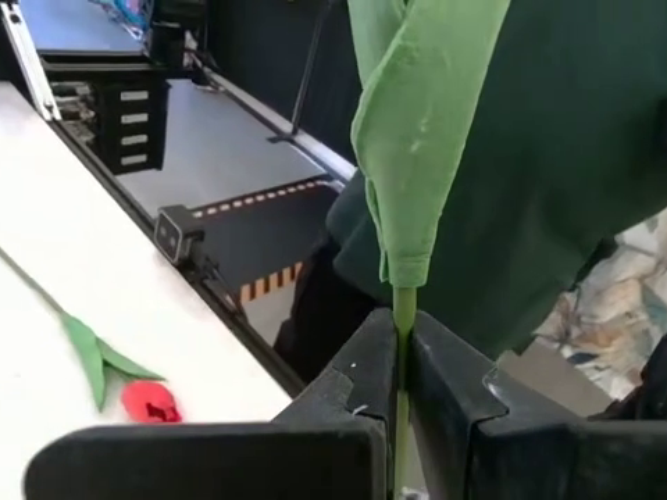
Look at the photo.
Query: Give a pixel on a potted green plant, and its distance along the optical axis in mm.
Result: I don't see the potted green plant anywhere in the frame.
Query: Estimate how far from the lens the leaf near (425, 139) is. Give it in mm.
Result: Approx. 86 millimeters
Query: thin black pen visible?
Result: No
